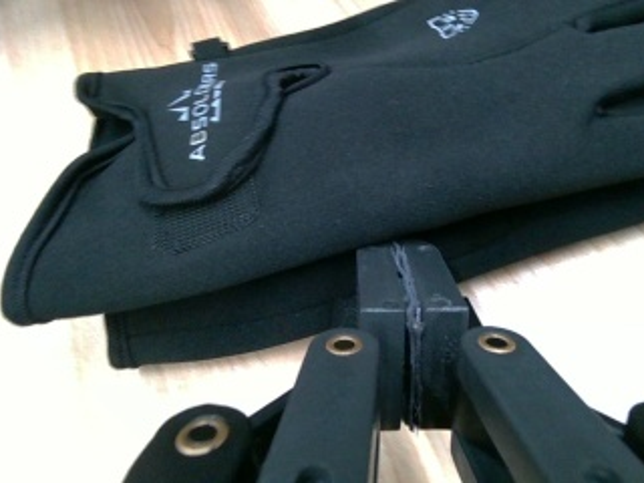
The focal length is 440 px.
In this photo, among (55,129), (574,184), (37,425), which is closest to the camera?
(574,184)

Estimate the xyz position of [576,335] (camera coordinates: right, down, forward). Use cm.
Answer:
(6.4, 2.4, 10.5)

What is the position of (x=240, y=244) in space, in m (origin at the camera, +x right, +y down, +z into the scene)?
(-0.018, 0.001, 0.098)

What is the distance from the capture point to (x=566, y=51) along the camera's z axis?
10.9cm

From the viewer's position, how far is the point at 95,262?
0.102 m

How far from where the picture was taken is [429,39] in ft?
0.413

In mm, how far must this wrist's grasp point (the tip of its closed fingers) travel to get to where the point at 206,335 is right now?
52

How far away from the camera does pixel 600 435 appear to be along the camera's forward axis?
0.042m

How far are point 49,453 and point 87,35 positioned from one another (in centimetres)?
16.8

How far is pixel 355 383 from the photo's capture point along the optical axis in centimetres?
5.0

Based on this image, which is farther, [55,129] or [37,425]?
[55,129]

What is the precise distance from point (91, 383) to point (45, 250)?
0.040 m

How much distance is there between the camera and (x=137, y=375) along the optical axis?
12.2 cm

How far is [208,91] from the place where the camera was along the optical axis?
12.2 centimetres

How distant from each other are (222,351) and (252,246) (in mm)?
35

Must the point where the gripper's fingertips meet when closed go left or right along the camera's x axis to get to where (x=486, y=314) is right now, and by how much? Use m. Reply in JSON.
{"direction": "right", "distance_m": 0.025}

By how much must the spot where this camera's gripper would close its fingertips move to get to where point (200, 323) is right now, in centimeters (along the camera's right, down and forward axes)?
(-5.0, 1.5, 0.6)

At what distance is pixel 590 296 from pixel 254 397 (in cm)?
9.1

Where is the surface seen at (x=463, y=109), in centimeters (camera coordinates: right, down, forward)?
(3.4, -3.2, 10.3)

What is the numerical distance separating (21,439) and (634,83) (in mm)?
182

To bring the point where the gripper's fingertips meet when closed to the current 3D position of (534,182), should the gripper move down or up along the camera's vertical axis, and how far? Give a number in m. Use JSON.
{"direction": "up", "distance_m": 0.020}

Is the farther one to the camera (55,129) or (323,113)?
(55,129)

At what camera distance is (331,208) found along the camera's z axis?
0.098 m

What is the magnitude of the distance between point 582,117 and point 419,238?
0.050 meters

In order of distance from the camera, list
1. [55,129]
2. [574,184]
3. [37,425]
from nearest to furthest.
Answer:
[574,184]
[37,425]
[55,129]

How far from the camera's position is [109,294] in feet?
0.329

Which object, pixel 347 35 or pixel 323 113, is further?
pixel 347 35
